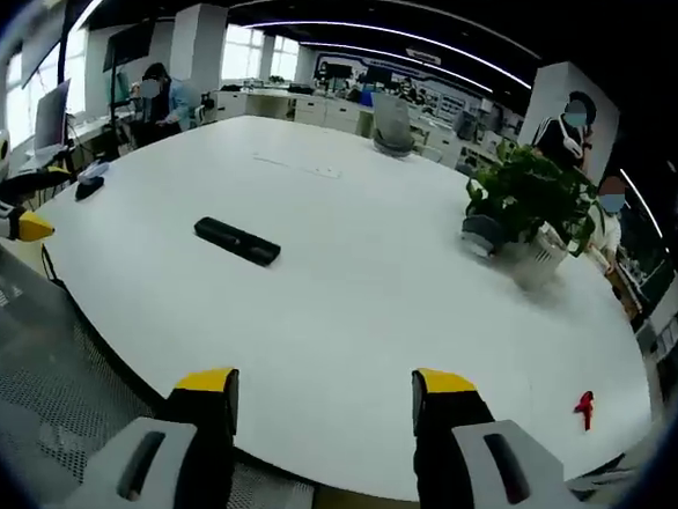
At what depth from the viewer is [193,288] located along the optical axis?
269 millimetres

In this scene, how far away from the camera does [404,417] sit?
0.669 feet

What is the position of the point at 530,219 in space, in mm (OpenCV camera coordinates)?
(424, -80, 411)

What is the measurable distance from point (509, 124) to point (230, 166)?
17.042 ft

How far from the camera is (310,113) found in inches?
98.79

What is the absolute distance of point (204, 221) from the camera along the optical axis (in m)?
0.351

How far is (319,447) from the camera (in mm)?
169

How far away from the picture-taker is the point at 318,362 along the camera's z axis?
0.238 meters

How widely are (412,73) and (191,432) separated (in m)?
5.959

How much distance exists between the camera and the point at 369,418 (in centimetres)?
20.0

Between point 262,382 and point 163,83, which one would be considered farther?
point 163,83

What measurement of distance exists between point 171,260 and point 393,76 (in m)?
5.739

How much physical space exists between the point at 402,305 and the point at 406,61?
5874 mm

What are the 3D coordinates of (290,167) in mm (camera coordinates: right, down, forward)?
(-126, -234, 613)

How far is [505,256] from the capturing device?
0.497m

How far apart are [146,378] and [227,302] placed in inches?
5.43

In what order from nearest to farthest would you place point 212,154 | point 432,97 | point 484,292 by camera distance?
point 484,292
point 212,154
point 432,97

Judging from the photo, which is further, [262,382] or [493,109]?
[493,109]

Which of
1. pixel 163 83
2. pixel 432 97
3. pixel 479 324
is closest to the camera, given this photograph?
pixel 479 324

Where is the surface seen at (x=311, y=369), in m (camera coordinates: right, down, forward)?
(-0.027, 0.119, 0.230)

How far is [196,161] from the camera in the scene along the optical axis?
567 mm

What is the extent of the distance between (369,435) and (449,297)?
9.62 inches

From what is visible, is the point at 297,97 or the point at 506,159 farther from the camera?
the point at 297,97
